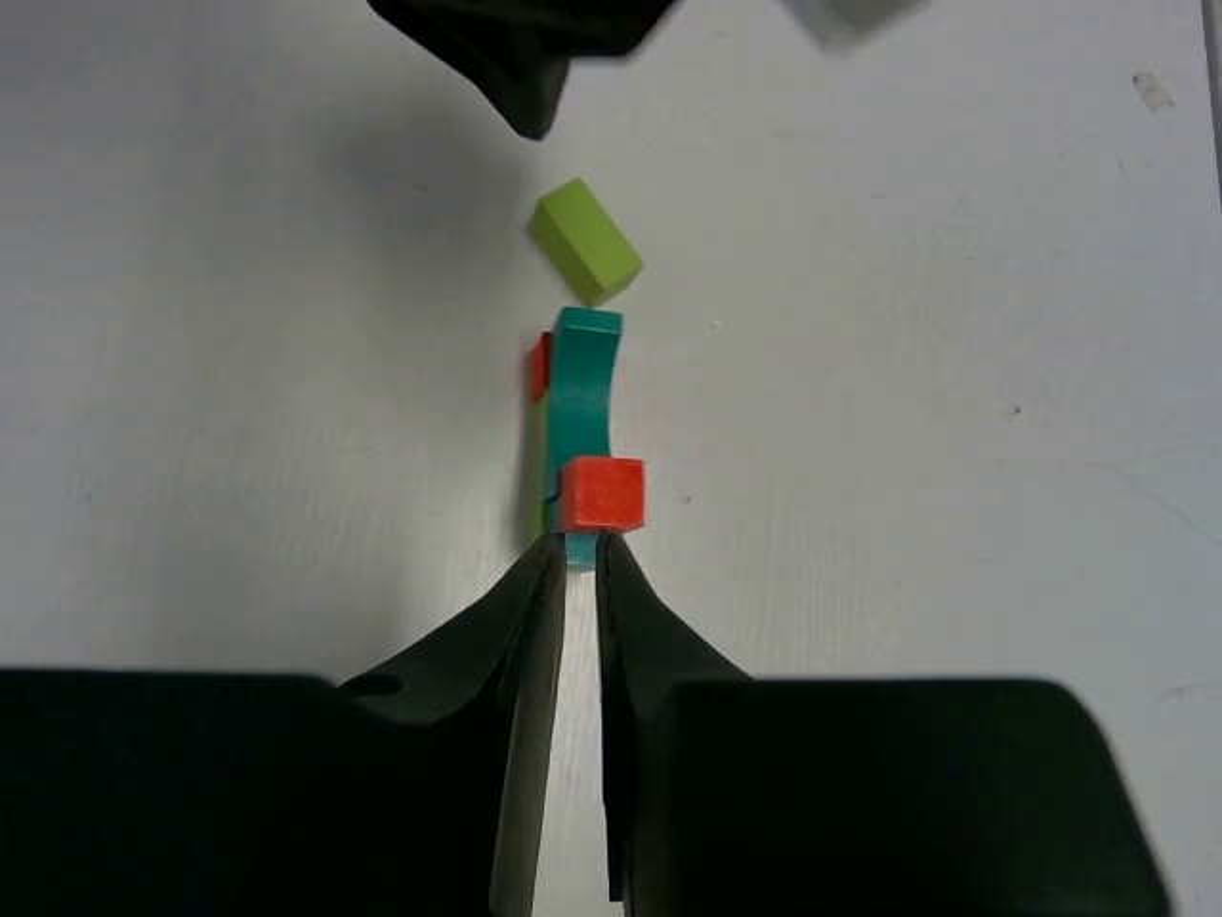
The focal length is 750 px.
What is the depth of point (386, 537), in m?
0.31
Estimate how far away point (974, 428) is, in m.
0.40
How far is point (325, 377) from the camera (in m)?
0.31
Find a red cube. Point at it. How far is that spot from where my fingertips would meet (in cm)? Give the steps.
Where the fingertips would meet: pixel (579, 553), depth ≈ 14.9 cm
Red cube: pixel (602, 491), depth ≈ 25.8 cm
Ahead = object depth − fingertip depth = 25.8 − 14.9 = 10.9 cm
Right of the fingertips ≈ 0.3 cm
Down from the fingertips ≈ -0.9 cm
Total distance = √(ahead² + right² + down²) = √(10.9² + 0.3² + (-0.9)²) = 10.9 cm
